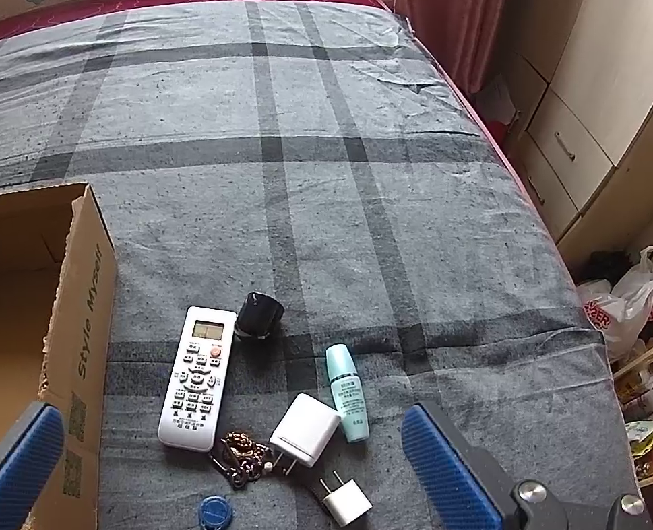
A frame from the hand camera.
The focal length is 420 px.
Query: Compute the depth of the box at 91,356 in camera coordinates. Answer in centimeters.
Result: About 29.2 cm.
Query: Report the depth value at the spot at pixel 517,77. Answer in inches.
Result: About 48.7 in.
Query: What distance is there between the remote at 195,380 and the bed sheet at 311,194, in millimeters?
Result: About 266 mm.
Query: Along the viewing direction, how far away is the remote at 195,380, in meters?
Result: About 0.329 m.
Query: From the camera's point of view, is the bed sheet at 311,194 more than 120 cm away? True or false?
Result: False.
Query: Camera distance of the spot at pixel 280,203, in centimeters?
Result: About 48.4 cm.
